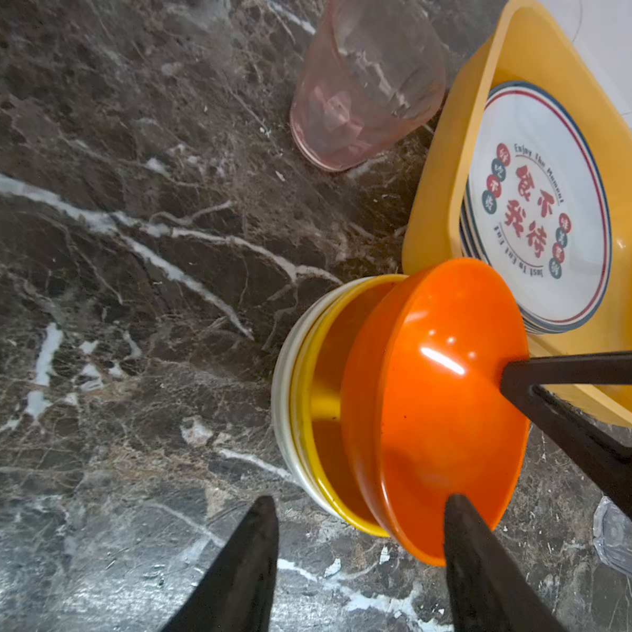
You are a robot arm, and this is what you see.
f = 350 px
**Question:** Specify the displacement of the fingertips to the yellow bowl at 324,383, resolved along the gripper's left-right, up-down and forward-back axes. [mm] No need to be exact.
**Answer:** 13 mm left; 3 mm up; 53 mm forward

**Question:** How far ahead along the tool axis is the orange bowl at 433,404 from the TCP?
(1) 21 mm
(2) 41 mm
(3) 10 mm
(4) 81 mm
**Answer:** (4)

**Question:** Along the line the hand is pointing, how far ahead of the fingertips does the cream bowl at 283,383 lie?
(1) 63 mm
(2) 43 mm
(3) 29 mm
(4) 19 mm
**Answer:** (1)

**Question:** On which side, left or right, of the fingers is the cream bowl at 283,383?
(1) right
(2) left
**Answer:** (2)

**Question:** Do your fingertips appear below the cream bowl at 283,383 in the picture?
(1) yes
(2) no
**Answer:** (1)

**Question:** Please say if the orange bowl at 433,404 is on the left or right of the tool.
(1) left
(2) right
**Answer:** (2)

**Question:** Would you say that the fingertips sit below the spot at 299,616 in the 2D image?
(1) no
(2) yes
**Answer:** (1)

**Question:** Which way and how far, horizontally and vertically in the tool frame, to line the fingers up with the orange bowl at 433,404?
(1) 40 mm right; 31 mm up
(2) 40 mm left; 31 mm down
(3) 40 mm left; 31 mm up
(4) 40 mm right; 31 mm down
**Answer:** (4)

